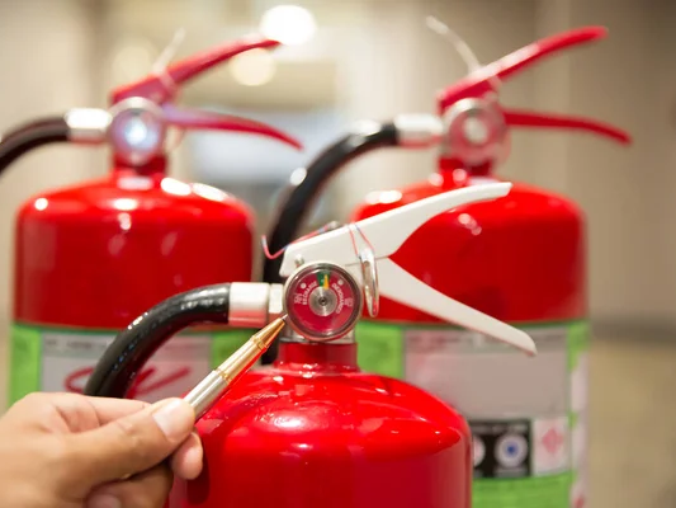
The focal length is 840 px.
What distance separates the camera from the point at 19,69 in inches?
40.2

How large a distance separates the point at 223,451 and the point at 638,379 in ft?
2.69

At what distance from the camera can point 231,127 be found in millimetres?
591

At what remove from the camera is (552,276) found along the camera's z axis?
530mm

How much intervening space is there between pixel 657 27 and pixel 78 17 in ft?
2.62

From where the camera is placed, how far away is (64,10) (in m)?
1.16

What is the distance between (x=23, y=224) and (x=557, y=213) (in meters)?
0.34

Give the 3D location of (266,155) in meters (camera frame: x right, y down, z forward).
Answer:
(-0.13, -0.17, 1.49)

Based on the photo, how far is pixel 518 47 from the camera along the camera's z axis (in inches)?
46.0

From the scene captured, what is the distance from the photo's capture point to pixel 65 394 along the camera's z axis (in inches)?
14.2

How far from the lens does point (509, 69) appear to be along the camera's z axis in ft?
1.88

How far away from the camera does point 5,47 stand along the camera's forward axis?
100cm

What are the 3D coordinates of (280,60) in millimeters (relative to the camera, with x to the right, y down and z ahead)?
(-97, -327, 1424)

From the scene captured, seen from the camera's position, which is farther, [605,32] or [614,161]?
[614,161]

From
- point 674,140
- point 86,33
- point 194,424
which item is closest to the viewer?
point 194,424

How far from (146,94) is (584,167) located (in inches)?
27.1

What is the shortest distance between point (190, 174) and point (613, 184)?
722 mm

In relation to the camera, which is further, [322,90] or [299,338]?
[322,90]

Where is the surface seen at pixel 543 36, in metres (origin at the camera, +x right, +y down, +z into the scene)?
(0.28, -0.29, 1.14)

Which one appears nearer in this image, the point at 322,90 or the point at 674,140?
the point at 674,140

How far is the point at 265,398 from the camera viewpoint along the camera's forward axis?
374mm

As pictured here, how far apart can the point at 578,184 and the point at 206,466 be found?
85 cm

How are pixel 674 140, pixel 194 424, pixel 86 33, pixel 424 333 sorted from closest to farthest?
pixel 194 424, pixel 424 333, pixel 674 140, pixel 86 33
